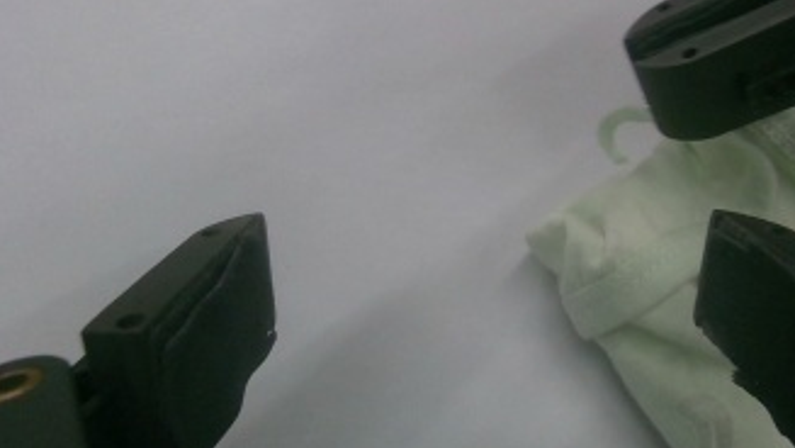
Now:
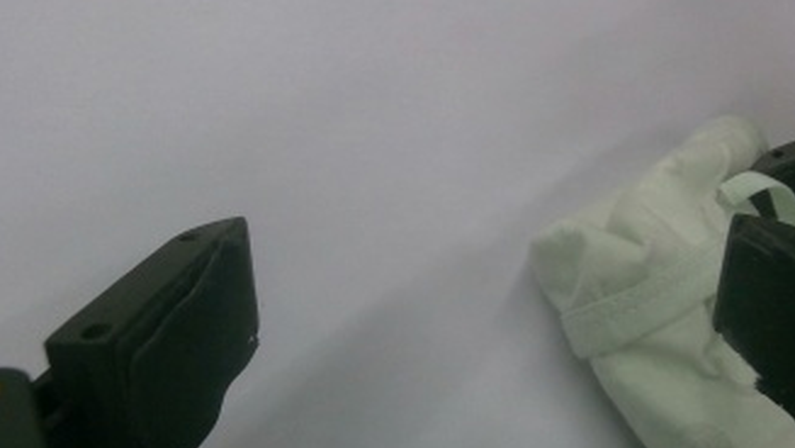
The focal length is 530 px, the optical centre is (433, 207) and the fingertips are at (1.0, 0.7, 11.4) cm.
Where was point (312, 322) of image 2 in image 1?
[321, 315]
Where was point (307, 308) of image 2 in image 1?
[317, 301]
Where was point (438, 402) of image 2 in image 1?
[450, 386]
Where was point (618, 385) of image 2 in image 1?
[622, 362]
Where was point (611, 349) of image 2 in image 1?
[612, 328]
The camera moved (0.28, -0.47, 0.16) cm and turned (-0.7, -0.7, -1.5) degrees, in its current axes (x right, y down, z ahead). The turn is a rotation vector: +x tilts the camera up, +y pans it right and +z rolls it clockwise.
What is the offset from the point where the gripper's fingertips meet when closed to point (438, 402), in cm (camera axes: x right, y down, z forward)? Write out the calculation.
Match in image 1: (450, 386)
Lens distortion: small
Without the rotation = (450, 386) rotated by (0.7, 0.7, 1.5) degrees = (452, 379)
Disparity in y = 379 − 402 = -23 px
Pixels from centre = 379 − 207 = 172 px
Depth = (focal length × move down − pixels from centre × move ahead) ÷ disparity = (530 × (-0.47) − 172 × 0.16) ÷ (-23) = (-249.1 − 27.52) ÷ (-23) = -276.62 ÷ (-23) = 12.0 cm
Right of the camera = (x − centre x) × depth ÷ focal length = (438 − 433) × 12.0 ÷ 530 = 0.1 cm
Down from the camera = (y − centre y) × depth ÷ focal length = (402 − 207) × 12.0 ÷ 530 = 4.4 cm
From the fingertips = (right, down, depth) − fingertips = (0.1, 4.4, 12.0) − (1.0, 0.7, 11.4) = (-0.9, 3.7, 0.6) cm
Is that point where the fingertips would close? no
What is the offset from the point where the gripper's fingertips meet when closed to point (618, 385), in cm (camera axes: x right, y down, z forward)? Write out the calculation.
Match in image 1: (622, 362)
Lens distortion: small
Without the rotation = (622, 362) rotated by (0.7, 0.7, 1.5) degrees = (625, 361)
Disparity in y = 361 − 385 = -24 px
Pixels from centre = 361 − 207 = 154 px
Depth = (focal length × move down − pixels from centre × move ahead) ÷ disparity = (530 × (-0.47) − 154 × 0.16) ÷ (-24) = (-249.1 − 24.64) ÷ (-24) = -273.74 ÷ (-24) = 11.4 cm
Right of the camera = (x − centre x) × depth ÷ focal length = (618 − 433) × 11.4 ÷ 530 = 4.0 cm
Down from the camera = (y − centre y) × depth ÷ focal length = (385 − 207) × 11.4 ÷ 530 = 3.8 cm
From the fingertips = (right, down, depth) − fingertips = (4.0, 3.8, 11.4) − (1.0, 0.7, 11.4) = (3.0, 3.1, 0.0) cm
Is that point where the fingertips would close? no
